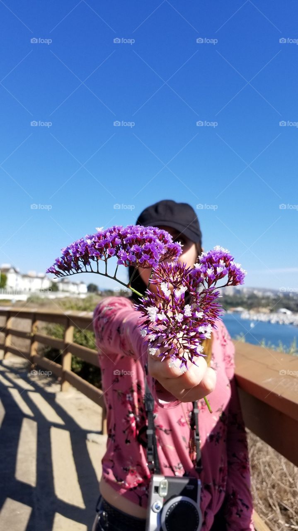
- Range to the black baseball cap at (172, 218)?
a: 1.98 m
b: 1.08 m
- a
